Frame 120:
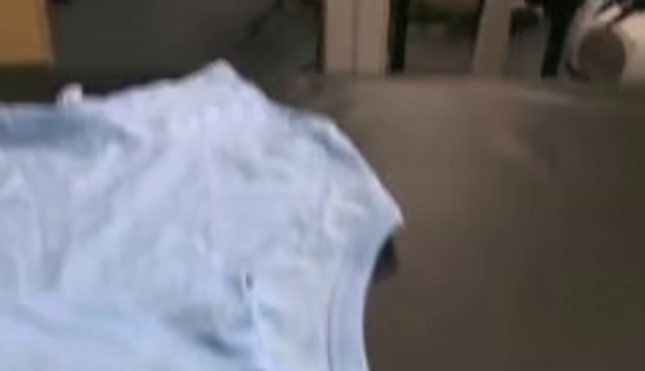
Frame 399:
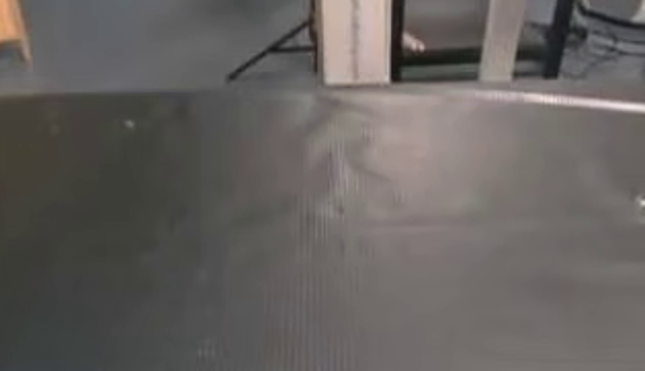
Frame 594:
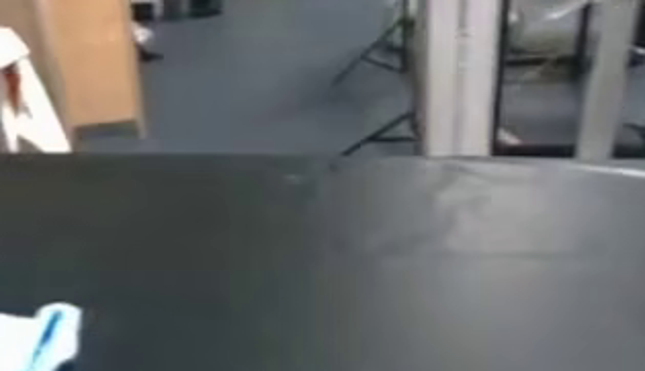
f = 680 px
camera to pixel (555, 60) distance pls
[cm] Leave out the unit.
340.7
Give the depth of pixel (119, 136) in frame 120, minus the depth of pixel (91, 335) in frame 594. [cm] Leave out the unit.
9.5
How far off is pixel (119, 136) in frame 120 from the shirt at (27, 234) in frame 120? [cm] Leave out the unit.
12.0
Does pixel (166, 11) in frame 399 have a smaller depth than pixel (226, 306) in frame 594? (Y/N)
N.
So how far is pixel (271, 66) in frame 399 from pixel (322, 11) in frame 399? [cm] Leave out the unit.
132.4
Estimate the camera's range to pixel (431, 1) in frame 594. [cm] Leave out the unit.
121.1
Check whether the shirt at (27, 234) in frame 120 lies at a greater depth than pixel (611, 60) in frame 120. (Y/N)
N.
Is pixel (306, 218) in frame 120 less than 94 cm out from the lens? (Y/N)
Y.
